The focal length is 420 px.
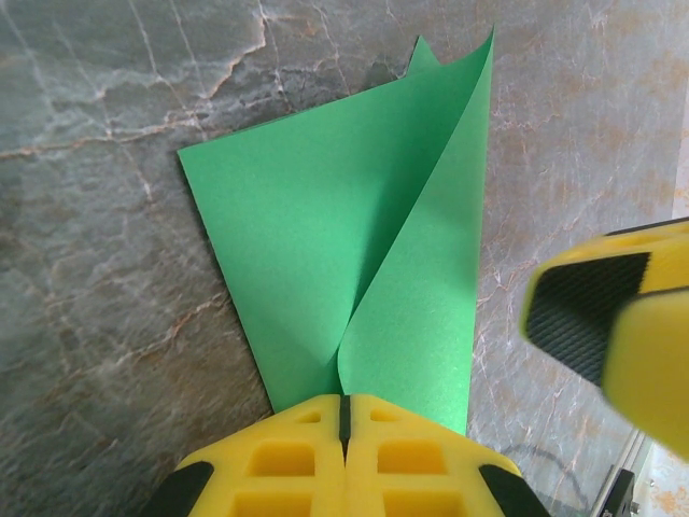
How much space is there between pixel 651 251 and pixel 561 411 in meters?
0.188

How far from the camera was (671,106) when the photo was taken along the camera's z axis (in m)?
0.389

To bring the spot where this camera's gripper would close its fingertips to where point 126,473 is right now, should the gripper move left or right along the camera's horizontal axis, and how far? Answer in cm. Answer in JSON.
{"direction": "left", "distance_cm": 3.4}

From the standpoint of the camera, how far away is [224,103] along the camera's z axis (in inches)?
2.74

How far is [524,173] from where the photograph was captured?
0.161 m

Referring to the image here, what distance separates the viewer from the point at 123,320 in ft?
0.203

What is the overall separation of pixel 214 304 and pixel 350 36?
6.1cm

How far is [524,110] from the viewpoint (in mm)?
156

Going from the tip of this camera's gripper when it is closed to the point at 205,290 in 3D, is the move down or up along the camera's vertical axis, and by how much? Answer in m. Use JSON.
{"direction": "up", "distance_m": 0.030}

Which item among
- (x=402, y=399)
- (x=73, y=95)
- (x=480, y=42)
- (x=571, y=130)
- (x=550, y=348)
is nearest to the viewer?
(x=73, y=95)

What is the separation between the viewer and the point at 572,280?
8.2 centimetres

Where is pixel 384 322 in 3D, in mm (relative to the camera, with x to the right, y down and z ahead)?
(11, 15, 98)

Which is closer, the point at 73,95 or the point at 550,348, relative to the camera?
the point at 73,95

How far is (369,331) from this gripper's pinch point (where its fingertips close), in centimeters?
2.0

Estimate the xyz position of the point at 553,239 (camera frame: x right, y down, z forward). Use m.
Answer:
(0.099, -0.009, 0.194)

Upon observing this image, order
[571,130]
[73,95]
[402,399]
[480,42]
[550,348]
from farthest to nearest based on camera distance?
[571,130]
[480,42]
[402,399]
[550,348]
[73,95]

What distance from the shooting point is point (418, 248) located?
0.103m

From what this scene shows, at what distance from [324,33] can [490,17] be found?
0.075 m

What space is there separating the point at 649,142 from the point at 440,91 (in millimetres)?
325

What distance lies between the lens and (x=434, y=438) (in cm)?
7.1

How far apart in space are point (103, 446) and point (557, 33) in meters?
0.203

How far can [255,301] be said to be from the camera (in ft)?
0.250

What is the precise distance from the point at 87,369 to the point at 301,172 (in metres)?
0.047

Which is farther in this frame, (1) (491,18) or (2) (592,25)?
(2) (592,25)

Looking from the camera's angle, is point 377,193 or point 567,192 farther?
point 567,192

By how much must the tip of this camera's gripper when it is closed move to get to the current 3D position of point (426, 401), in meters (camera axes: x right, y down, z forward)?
(0.022, 0.003, 0.018)

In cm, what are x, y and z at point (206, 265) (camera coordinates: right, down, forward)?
(-2.2, 0.1, 7.1)
